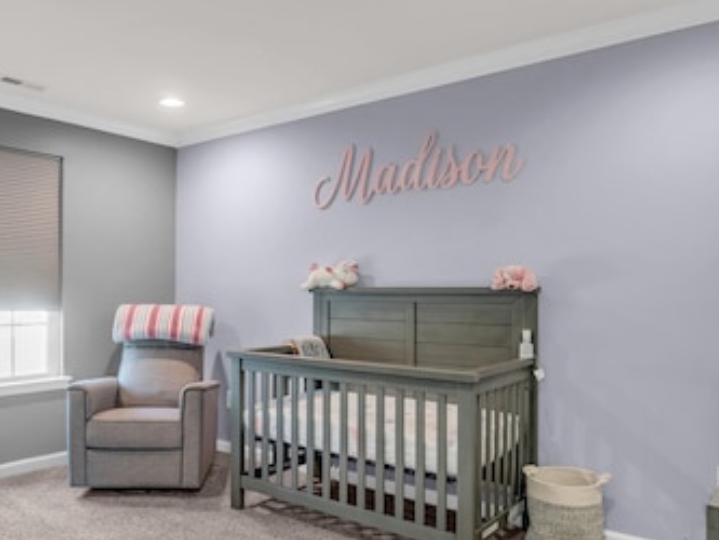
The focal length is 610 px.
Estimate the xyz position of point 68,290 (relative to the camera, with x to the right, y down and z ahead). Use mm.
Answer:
(-1989, 140, 3956)

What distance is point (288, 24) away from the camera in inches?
112

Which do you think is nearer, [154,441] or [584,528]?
[584,528]

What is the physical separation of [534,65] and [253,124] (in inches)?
75.1

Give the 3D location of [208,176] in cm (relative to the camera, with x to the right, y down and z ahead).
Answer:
(-115, -70, 453)

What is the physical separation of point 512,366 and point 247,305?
2076 mm

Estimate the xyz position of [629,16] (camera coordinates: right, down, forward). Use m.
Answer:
(1.16, -1.10, 2.90)

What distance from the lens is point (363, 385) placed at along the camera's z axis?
2822mm

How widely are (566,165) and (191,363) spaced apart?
2.54 m

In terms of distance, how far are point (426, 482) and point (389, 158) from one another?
184cm

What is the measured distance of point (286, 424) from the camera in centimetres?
314

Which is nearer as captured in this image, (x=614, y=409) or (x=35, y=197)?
(x=614, y=409)

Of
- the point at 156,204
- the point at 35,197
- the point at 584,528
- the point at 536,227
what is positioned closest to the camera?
the point at 584,528

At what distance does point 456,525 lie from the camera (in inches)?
97.8

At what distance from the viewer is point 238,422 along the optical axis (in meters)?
3.19

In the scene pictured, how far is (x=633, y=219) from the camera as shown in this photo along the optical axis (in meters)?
2.92

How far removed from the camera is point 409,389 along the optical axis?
269cm

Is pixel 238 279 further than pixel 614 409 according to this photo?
Yes

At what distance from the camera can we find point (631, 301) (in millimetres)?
2912

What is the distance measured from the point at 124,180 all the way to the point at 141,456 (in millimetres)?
2057

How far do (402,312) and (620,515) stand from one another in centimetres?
144

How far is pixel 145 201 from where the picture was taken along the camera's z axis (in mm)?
4480

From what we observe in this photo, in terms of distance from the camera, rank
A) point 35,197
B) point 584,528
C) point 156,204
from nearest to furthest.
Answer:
point 584,528 → point 35,197 → point 156,204
